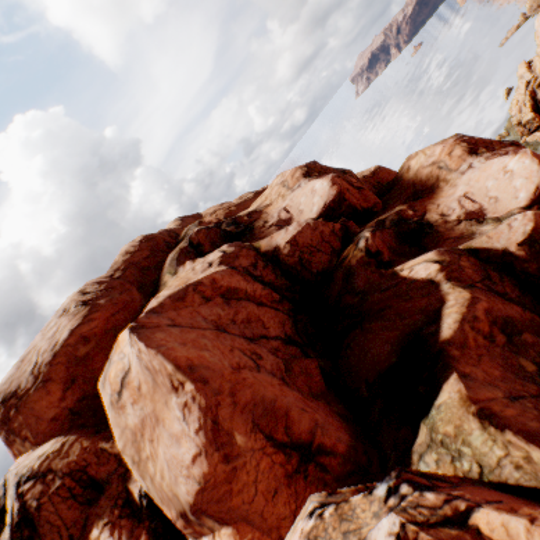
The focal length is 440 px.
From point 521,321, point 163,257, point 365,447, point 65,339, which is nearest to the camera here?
point 365,447

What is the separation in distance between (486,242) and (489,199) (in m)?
5.70

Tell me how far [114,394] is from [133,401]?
5.83 ft

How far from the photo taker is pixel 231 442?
19.0 metres

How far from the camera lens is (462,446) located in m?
14.8

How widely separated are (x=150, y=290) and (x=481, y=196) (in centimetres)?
2792

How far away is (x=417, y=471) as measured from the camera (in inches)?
525

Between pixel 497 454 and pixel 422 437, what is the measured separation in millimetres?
2751

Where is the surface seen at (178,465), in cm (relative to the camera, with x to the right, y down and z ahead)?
(-377, 809, 2062)

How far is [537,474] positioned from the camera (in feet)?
42.4

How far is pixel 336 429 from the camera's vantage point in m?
19.0

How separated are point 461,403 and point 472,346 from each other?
14.3ft

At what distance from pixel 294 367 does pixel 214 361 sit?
5.17 m

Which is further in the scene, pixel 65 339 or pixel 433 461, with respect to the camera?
pixel 65 339

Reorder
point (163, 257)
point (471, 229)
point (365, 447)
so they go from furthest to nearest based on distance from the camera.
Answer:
point (163, 257), point (471, 229), point (365, 447)

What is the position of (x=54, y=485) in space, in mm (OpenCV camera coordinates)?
(-12084, 11929, 28465)

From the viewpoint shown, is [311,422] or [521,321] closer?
[311,422]

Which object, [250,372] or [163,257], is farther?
[163,257]

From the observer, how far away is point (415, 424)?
16.8 m

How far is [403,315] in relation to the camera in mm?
23603

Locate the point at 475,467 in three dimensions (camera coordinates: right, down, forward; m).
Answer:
(6.58, 6.16, 14.64)

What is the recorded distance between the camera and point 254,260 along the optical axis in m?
33.2

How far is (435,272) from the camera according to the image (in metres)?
24.5
